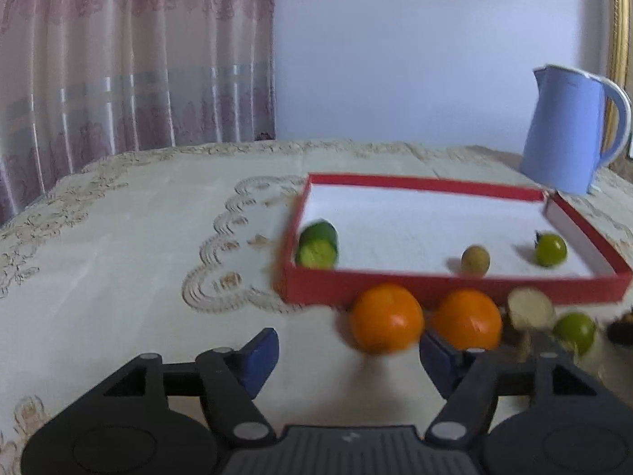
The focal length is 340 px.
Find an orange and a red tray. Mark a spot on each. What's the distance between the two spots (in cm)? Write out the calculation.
Orange: pixel (386, 316), depth ≈ 19.1 cm
Red tray: pixel (406, 232), depth ≈ 33.7 cm
Gap in the image plane ≈ 6.7 cm
Depth gap = 33.7 − 19.1 = 14.6 cm
Total distance = √(gap in the image plane² + depth gap²) = √(6.7² + 14.6²) = 16.1 cm
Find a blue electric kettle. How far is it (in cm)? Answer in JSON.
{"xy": [562, 152], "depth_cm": 50.2}
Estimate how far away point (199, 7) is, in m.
0.760
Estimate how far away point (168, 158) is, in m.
0.536
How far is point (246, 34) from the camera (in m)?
1.050
